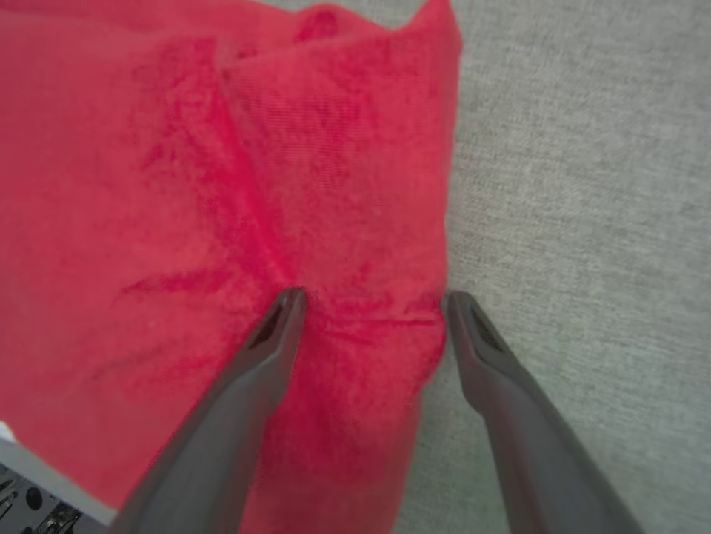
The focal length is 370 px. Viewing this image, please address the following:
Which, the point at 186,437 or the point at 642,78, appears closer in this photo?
the point at 186,437

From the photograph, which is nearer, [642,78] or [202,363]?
[642,78]

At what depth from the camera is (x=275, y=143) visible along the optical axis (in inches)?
3.88

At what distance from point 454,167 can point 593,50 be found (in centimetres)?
4.6

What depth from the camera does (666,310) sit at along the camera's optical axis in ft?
0.289

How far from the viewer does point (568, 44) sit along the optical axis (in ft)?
0.304

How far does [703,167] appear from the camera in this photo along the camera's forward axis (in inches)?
3.37

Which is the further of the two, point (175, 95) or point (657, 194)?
point (175, 95)

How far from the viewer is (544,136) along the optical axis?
94mm

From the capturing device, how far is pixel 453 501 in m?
0.100

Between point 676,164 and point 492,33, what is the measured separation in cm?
5.8

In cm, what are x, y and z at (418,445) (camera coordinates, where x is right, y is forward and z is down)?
(1.8, 10.3, 5.1)

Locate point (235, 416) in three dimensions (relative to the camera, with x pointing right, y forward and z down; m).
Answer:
(-0.022, 0.068, 0.028)

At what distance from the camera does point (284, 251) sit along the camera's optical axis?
4.25 inches

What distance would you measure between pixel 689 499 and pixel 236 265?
138 millimetres

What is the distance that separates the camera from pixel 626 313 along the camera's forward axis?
0.090 metres

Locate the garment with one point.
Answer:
[184, 222]

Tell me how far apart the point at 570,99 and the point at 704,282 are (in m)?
0.057
